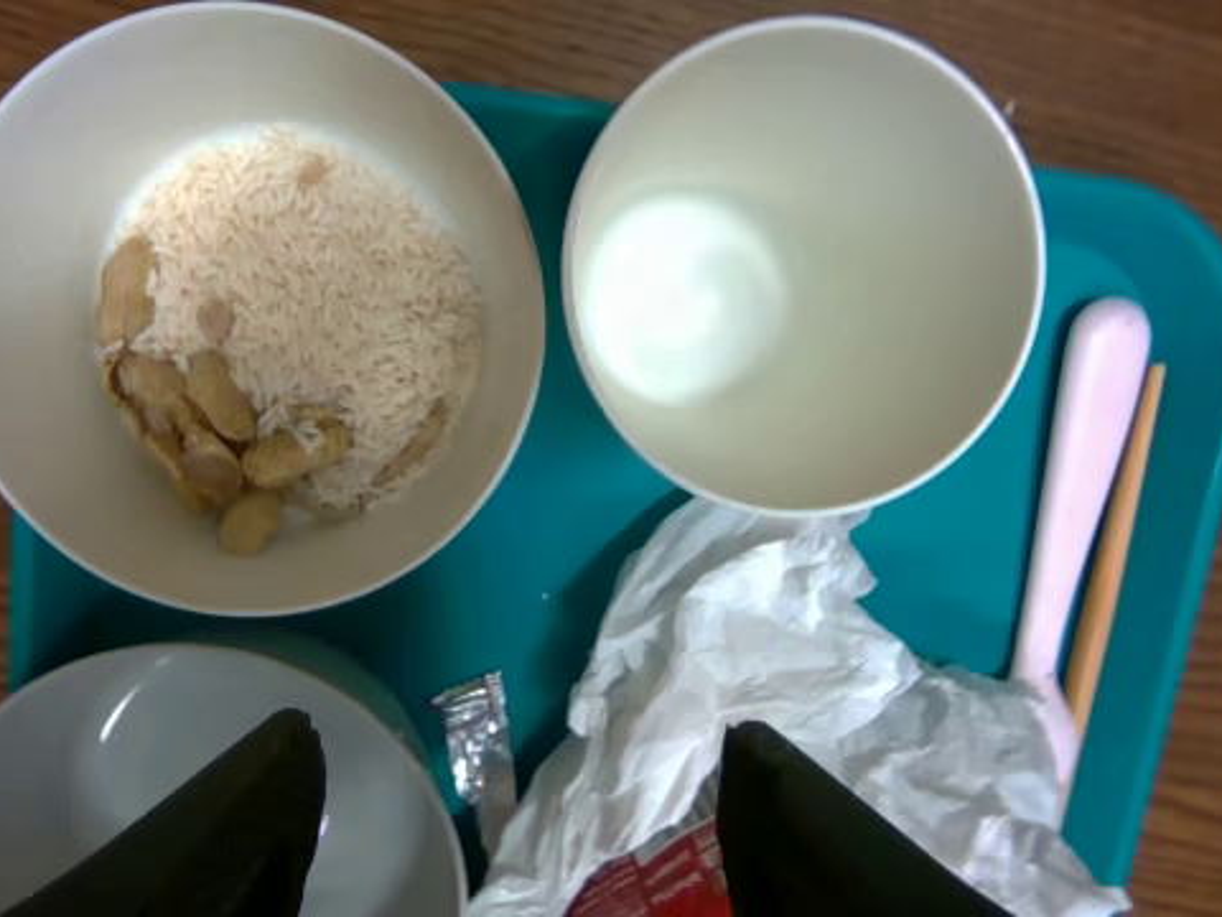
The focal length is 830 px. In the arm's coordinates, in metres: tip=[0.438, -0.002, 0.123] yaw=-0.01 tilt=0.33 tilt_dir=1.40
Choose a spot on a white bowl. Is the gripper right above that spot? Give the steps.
White bowl: at (197, 67)
Spot straight below the gripper: (493, 525)
Error right in the picture ~ -0.062 m
Error up in the picture ~ 0.103 m
Picture right, in the arm's axes = (cos(yaw), sin(yaw)) = (cos(-0.01), sin(-0.01)) = (1.000, -0.010)
Picture up, in the arm's axes = (-sin(yaw), cos(yaw)) = (0.010, 1.000)
Move = error right * picture right + error up * picture up = -0.062 * (1.000, -0.010) + 0.103 * (0.010, 1.000) = (-0.061, 0.104) m
Goal = tip + move = (0.438, -0.002) + (-0.061, 0.104) = (0.377, 0.102) m
Length of the move = sqrt((-0.061)**2 + 0.104**2) = 0.121 m
Lined up (within 0.02 m)? 0.121 >= 0.02, so no
